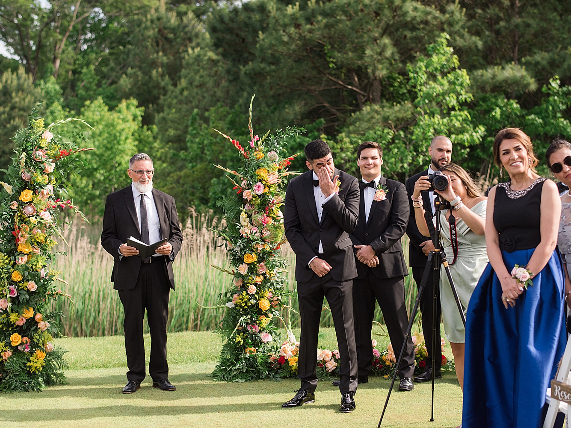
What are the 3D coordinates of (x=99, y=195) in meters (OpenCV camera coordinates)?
(-6.63, -0.65, 20.68)

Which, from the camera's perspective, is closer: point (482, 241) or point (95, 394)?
point (482, 241)

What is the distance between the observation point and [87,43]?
1254 inches

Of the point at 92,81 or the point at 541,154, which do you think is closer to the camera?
the point at 541,154

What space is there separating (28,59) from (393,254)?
28823 millimetres

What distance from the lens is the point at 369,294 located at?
5337 mm

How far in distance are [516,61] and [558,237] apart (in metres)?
13.3

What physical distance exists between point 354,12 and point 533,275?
11215mm

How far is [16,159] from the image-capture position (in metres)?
5.23

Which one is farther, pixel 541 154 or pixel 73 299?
pixel 541 154

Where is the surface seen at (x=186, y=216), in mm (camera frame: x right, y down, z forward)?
(-2916, 76, 17135)

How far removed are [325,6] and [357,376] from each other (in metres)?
10.5

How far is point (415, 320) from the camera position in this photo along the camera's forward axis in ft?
27.3

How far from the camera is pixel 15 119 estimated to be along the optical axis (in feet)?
81.6

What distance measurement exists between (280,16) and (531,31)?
6876mm

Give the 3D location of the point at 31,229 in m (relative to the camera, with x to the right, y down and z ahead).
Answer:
(-2.29, 0.14, 5.22)

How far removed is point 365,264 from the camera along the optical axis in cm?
516

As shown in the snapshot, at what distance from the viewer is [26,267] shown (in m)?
5.22

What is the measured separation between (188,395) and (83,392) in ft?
3.16

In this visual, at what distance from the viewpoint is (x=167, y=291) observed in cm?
527

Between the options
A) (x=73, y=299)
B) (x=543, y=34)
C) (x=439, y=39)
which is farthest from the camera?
(x=543, y=34)

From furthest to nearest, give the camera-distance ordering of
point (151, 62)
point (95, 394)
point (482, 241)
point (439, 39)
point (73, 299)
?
point (151, 62), point (439, 39), point (73, 299), point (95, 394), point (482, 241)

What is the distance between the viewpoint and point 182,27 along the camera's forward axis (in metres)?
28.4
